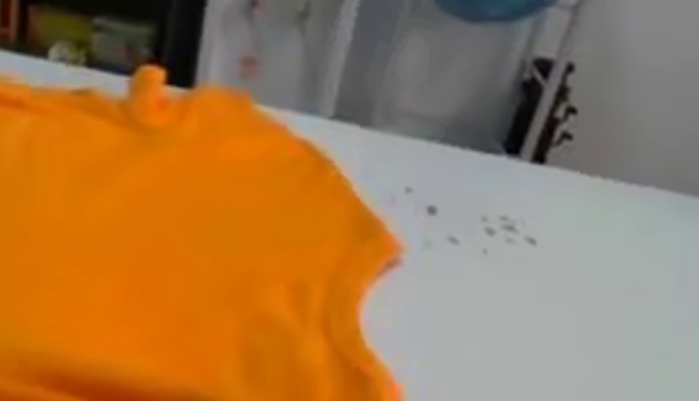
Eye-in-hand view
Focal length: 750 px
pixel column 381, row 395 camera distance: 33.0 centimeters
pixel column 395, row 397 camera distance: 33.4 centimeters
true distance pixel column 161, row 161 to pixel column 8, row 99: 13.3 centimeters
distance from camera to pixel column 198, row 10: 164.3 centimeters
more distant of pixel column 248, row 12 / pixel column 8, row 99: Pixel column 248, row 12
